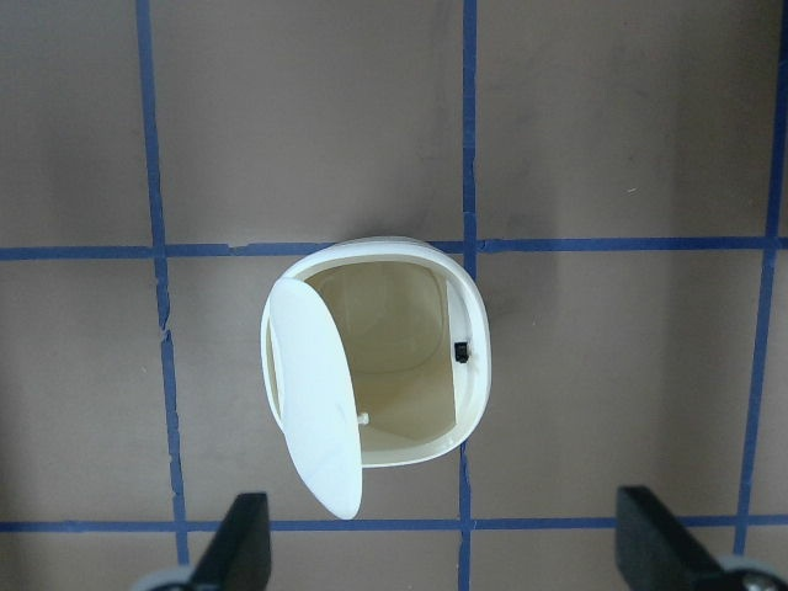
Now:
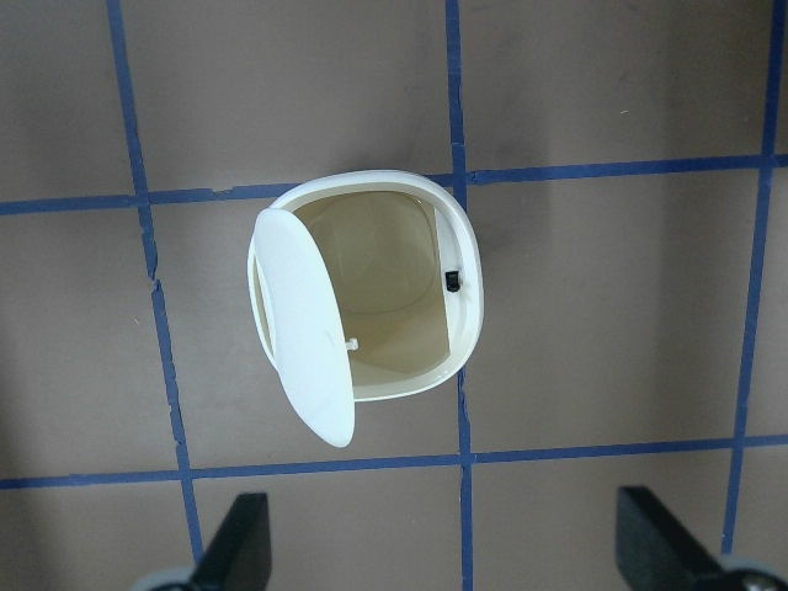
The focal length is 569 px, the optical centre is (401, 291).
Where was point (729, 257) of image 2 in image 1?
[733, 334]
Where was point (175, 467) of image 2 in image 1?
[171, 518]
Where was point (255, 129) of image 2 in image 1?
[274, 190]
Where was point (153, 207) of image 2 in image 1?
[169, 259]
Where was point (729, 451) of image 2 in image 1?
[732, 529]
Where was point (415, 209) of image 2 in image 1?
[426, 276]
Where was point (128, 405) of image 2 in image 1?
[129, 453]
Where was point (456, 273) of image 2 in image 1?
[465, 345]
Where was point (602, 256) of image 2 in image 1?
[608, 328]
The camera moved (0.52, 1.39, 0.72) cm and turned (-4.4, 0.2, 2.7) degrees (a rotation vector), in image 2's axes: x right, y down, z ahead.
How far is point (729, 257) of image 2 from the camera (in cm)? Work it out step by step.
Same point in image 1: (733, 334)
Lens distortion: small
Without the rotation = (733, 334) rotated by (4.4, -0.2, -2.7) degrees = (730, 275)
Parallax in y = 275 - 257 = 18 px
Pixels from centre = 275 - 291 = -16 px
Depth = (focal length × move down - pixels from centre × move ahead) / parallax = (569 × 1.39 - (-16) × 0.72) / 18 = (790.91 - (-11.52)) / 18 = 802.43 / 18 = 44.6 cm
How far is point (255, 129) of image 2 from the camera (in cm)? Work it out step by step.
Same point in image 1: (274, 190)
Lens distortion: small
Without the rotation = (274, 190) rotated by (4.4, -0.2, -2.7) degrees = (264, 150)
Parallax in y = 150 - 129 = 21 px
Pixels from centre = 150 - 291 = -141 px
Depth = (focal length × move down - pixels from centre × move ahead) / parallax = (569 × 1.39 - (-141) × 0.72) / 21 = (790.91 - (-101.52)) / 21 = 892.43 / 21 = 42.5 cm
